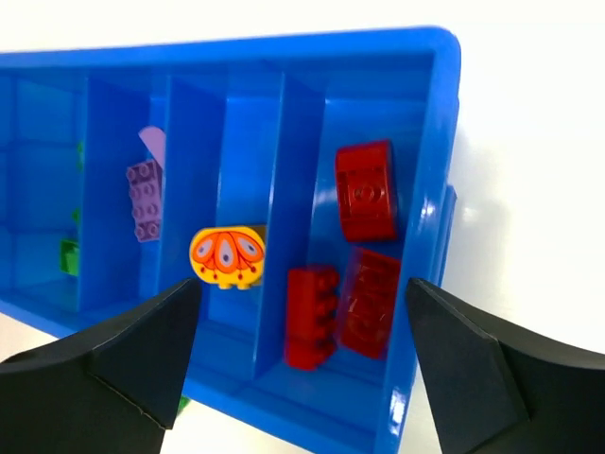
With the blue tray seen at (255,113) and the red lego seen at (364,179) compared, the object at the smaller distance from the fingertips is the red lego.
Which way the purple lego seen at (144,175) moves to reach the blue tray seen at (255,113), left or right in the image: right.
